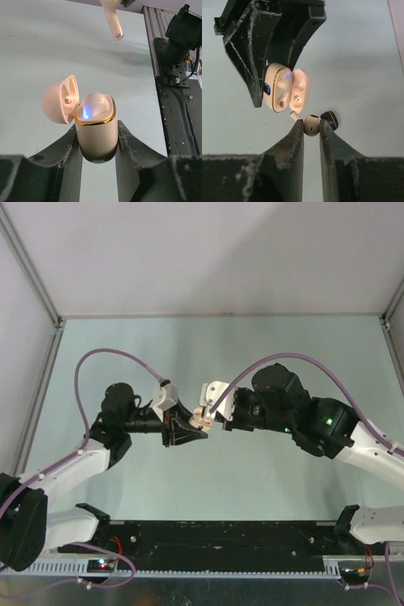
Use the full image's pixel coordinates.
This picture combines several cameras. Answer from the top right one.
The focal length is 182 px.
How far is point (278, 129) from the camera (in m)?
0.421
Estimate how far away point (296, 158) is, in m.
0.073
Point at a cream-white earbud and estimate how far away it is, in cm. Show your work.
Pixel: (312, 126)
Edges: (312, 114), (312, 136)
Size in pixels = 136 - 114 = 22 px
Actual size ≈ 1.7 cm
Distance = focal length * actual size / size in pixels = 182 * 1.7 / 22 = 14.1 cm
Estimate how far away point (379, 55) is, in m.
0.607
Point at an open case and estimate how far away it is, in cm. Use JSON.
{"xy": [280, 88], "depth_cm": 18.9}
